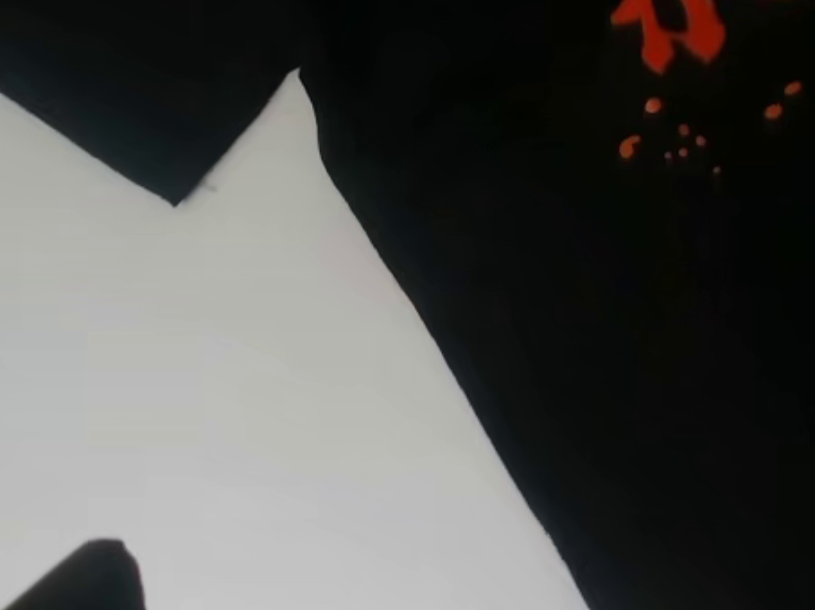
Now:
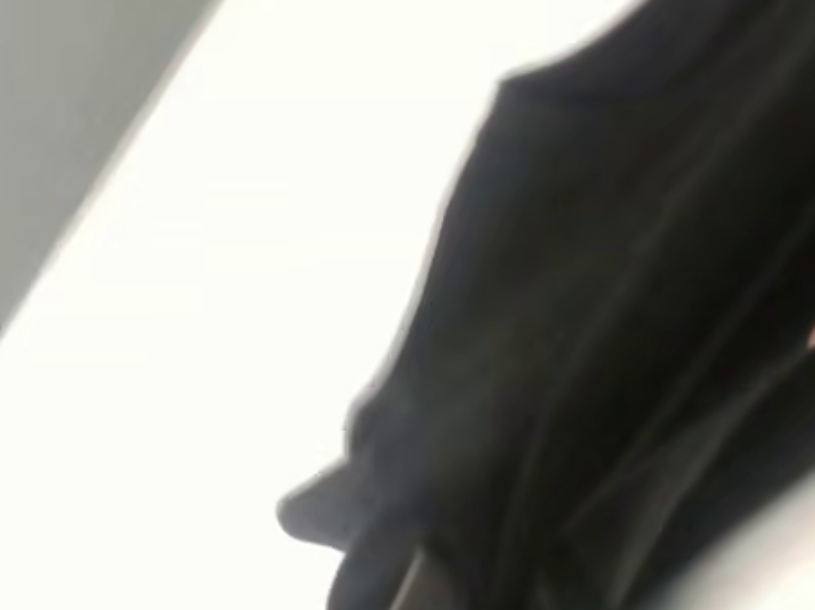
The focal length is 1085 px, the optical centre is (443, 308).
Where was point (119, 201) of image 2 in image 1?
out of view
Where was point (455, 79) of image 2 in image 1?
out of view
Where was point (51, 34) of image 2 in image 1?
out of view
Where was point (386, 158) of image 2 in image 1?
out of view
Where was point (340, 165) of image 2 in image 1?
out of view
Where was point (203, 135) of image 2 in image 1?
out of view
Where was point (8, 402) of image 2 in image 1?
out of view
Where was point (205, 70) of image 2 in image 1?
out of view
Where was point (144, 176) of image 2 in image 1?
out of view
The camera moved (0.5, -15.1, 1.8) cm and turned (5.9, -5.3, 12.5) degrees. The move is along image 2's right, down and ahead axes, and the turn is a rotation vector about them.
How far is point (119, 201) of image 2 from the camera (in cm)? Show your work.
Match in image 1: out of view, so can't triangulate
Estimated depth ≈ 41.8 cm
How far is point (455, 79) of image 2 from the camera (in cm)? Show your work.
Match in image 1: out of view, so can't triangulate
Estimated depth ≈ 38.2 cm
